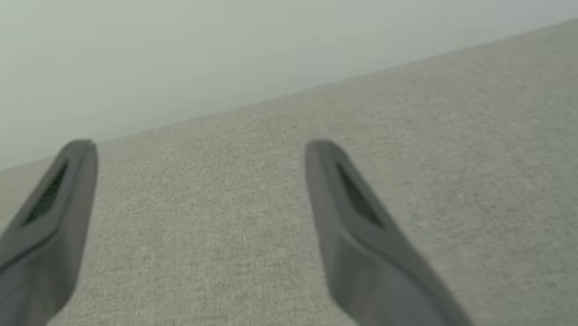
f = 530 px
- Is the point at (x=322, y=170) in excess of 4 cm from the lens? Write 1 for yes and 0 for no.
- 1
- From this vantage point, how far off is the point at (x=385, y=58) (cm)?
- 64.4 cm.
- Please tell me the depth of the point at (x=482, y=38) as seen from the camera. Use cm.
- 63.9 cm.
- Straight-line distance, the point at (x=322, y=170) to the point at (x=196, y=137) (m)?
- 0.367 m.
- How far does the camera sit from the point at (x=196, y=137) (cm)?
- 45.4 cm.
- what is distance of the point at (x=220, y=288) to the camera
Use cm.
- 29.0 cm.
